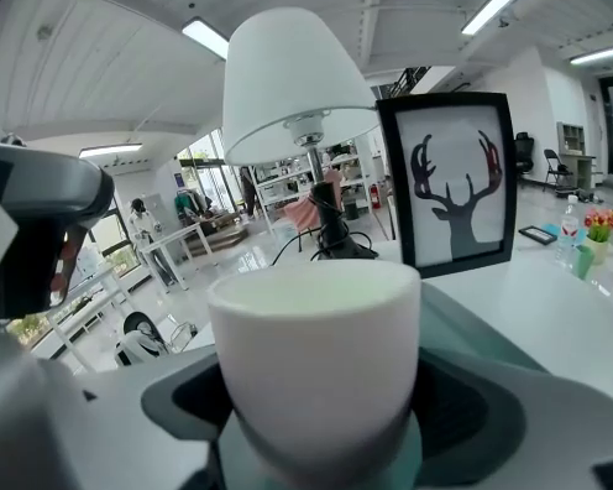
Q1. Would you say the cup near (x=317, y=352) lies more than 0.3 ft from where the camera is? (Y/N)
A1. N

Q2. checking depth order, the surface at (x=295, y=359) or the surface at (x=202, y=128) nearer the camera?
A2. the surface at (x=295, y=359)

Q3. I want to know how far the surface at (x=188, y=307) is from the camera. I need it in feet.
A3. roughly 6 ft

Q4. Relative to the camera, is the surface at (x=475, y=307) nearer than the surface at (x=378, y=220)? (Y/N)
A4. Y

